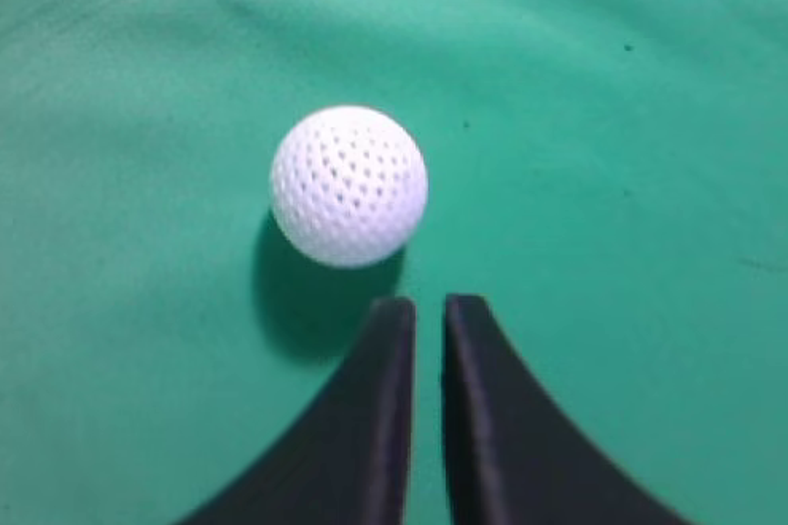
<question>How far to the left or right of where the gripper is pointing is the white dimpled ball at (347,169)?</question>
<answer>0.8 inches to the left</answer>
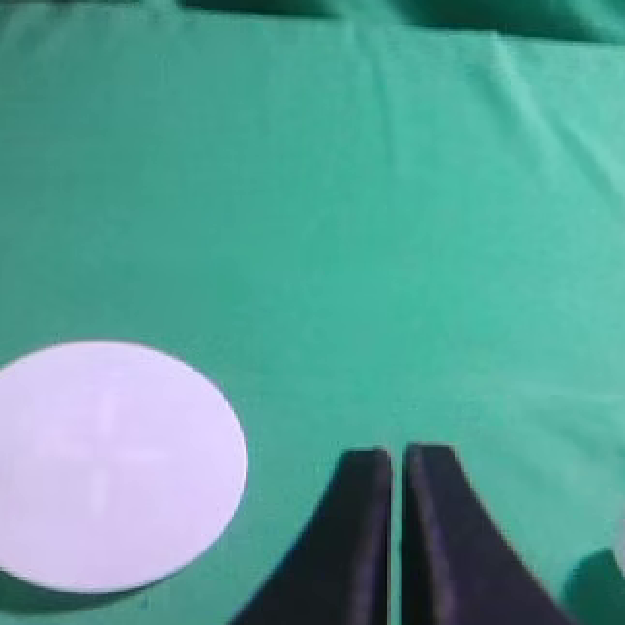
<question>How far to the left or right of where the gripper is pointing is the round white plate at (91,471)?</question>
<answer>4.9 inches to the left</answer>
